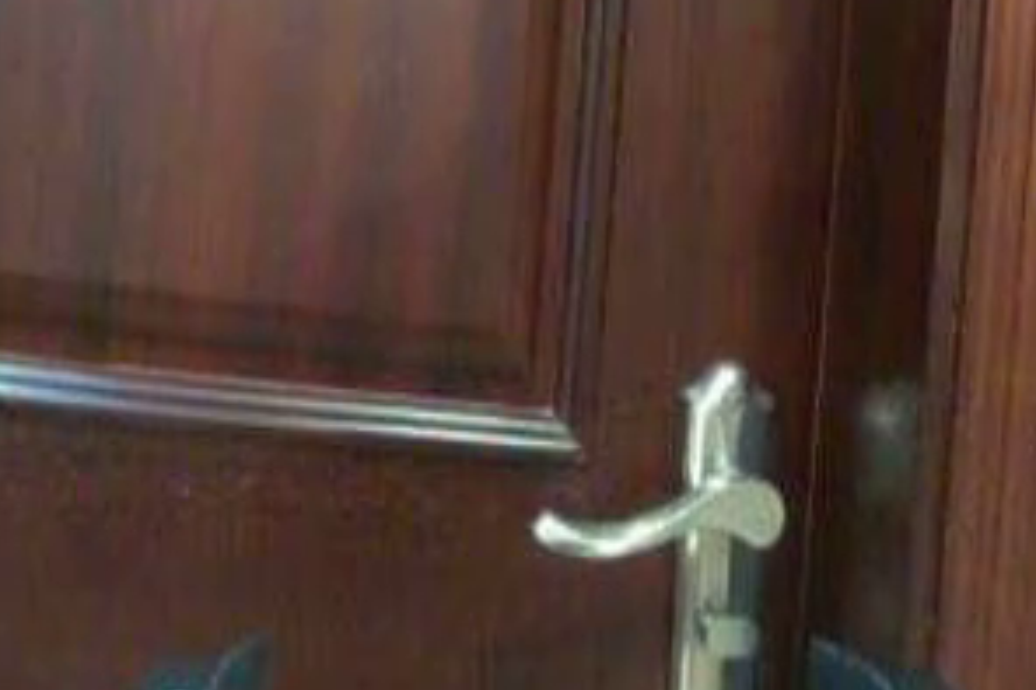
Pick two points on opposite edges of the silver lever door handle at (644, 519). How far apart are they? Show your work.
Real size ≈ 11.2 cm
Opposite edges: (533, 527), (781, 510)
Size in the image = √((781 - 533)² + (527 - 510)²) = 249 px
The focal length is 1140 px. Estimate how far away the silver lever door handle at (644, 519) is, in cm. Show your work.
Depth = focal length · real size / size in the image = 1140 · 11.2 / 249 = 51.3 cm
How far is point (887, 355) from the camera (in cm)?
49.7
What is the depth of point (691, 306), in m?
0.546
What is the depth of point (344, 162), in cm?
52.4
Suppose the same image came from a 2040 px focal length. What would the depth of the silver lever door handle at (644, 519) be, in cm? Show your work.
Depth = focal length · real size / size in the image = 2040 · 11.2 / 249 = 91.8 cm
